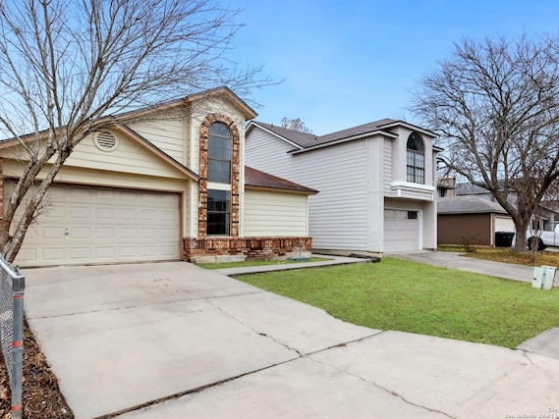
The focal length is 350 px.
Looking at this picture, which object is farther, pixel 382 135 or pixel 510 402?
pixel 382 135

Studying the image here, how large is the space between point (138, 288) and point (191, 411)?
4701 mm

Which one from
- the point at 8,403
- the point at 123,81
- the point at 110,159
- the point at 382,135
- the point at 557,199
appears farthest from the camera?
the point at 557,199

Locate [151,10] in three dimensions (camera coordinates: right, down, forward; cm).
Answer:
(-231, -361, 626)

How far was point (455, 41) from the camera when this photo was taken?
16794 mm

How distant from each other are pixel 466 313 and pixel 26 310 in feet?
23.9

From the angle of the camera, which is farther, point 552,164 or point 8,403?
point 552,164

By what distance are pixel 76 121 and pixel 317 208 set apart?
1203 cm

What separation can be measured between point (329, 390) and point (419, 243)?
15.8 m

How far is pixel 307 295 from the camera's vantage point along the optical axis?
718cm

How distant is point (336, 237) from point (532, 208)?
362 inches

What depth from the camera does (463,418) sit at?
116 inches

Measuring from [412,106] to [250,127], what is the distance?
9053 mm

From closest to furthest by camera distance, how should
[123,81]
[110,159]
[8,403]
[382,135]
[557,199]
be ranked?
[8,403] < [123,81] < [110,159] < [382,135] < [557,199]

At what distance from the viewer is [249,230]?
491 inches

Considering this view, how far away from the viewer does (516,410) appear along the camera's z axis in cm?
310

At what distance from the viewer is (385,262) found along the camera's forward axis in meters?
13.2

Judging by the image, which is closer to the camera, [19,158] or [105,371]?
[105,371]

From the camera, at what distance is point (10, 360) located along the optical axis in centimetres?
314

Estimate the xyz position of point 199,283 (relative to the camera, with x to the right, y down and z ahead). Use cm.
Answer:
(-180, 167, 785)

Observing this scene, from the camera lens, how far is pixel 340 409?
9.86 ft

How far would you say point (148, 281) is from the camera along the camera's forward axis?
305 inches

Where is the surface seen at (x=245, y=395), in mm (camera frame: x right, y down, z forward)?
(-319, 1722, 3208)
